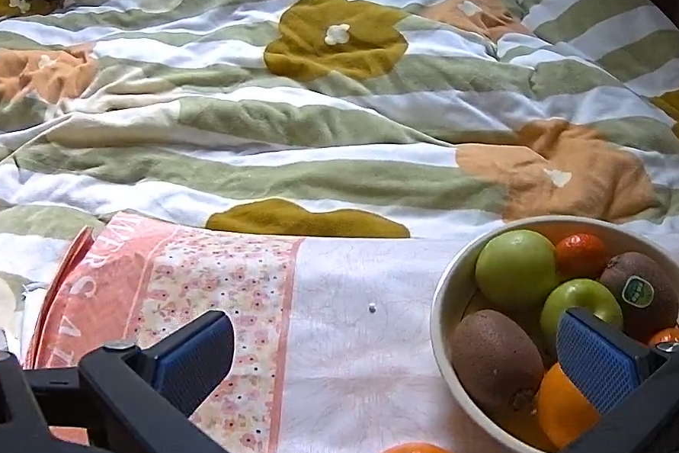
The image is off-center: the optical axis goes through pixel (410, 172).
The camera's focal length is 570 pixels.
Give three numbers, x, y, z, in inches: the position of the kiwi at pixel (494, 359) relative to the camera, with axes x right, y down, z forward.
(2.2, 3.7, 12.0)
